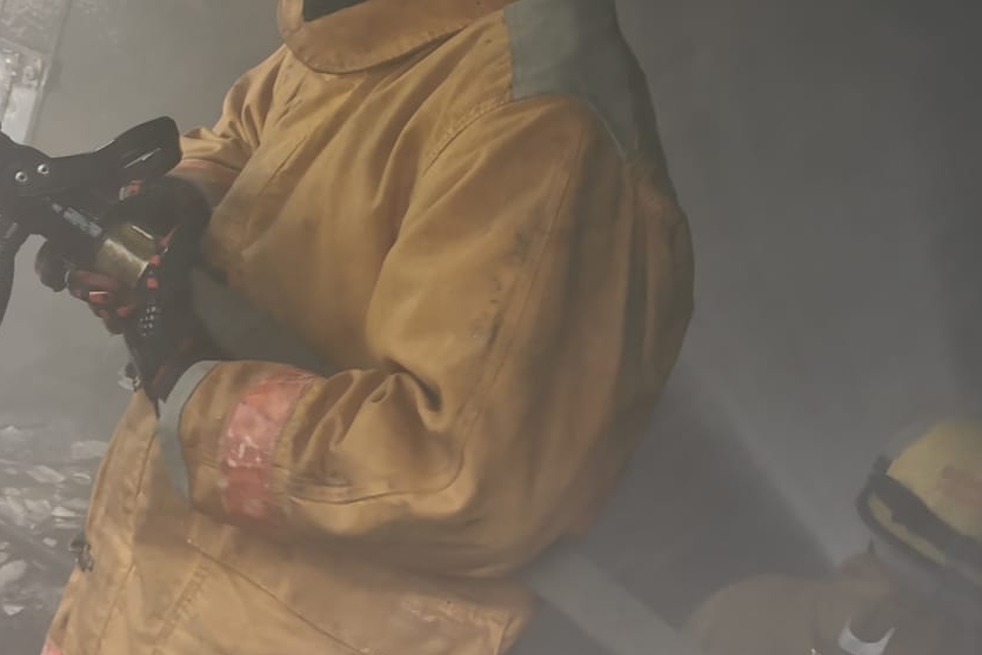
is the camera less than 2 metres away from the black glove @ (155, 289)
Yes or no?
Yes.

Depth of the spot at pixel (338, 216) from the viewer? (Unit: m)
~1.27 metres.

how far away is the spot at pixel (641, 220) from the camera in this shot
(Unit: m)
~1.21 metres.

